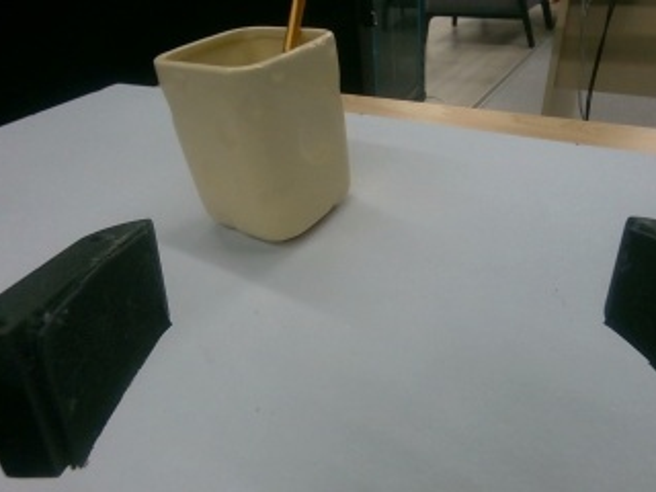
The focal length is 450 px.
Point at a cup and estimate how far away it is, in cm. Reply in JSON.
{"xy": [253, 97], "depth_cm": 22.2}
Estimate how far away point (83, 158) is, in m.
0.433
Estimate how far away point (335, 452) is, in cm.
17.2
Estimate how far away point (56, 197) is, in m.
0.371
